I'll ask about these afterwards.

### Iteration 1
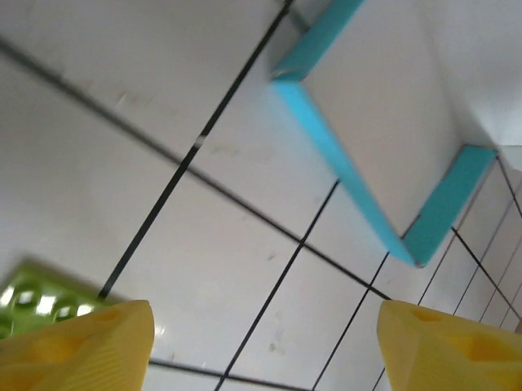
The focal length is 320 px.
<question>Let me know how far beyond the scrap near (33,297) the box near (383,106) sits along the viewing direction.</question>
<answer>95 millimetres</answer>
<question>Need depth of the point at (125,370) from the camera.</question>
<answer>77 millimetres</answer>
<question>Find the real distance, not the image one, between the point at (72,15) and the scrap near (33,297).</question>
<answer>115 millimetres</answer>

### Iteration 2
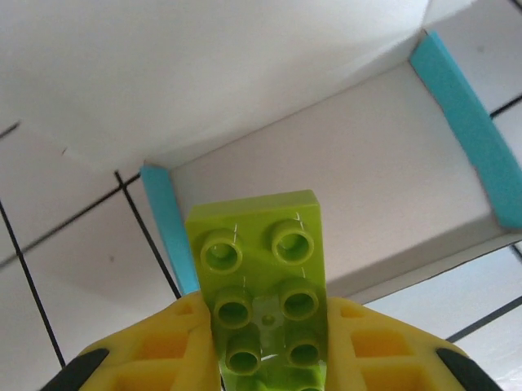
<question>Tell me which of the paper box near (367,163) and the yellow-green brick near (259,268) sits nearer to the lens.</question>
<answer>The yellow-green brick</answer>
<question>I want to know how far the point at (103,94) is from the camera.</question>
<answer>148 millimetres</answer>
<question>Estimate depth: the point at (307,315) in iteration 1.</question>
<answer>239 millimetres</answer>
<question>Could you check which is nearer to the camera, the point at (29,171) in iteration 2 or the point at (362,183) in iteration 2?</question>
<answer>The point at (362,183) in iteration 2</answer>
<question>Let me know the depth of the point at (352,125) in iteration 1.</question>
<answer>217 millimetres</answer>
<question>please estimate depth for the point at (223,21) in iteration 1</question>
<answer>153 millimetres</answer>
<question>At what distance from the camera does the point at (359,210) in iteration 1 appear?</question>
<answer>244 millimetres</answer>
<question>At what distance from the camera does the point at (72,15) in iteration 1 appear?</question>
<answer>120 millimetres</answer>
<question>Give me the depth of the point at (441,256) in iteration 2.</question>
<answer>198 millimetres</answer>
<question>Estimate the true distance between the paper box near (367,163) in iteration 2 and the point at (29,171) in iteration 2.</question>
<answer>263 millimetres</answer>
